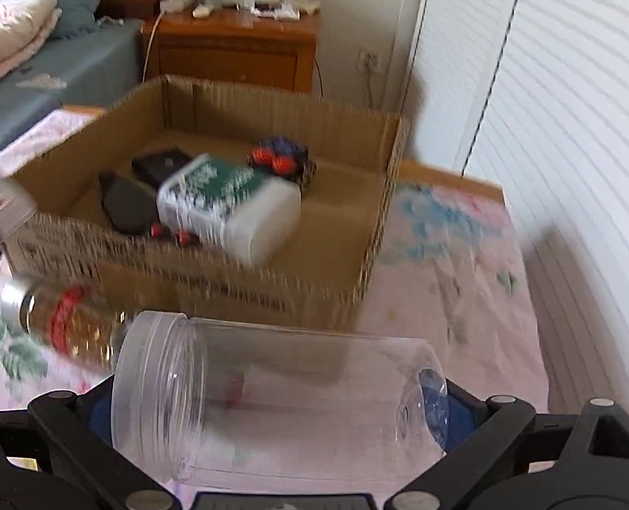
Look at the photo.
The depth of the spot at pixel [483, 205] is 44 cm.
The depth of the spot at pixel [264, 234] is 29 cm.
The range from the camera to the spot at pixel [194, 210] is 29 cm.
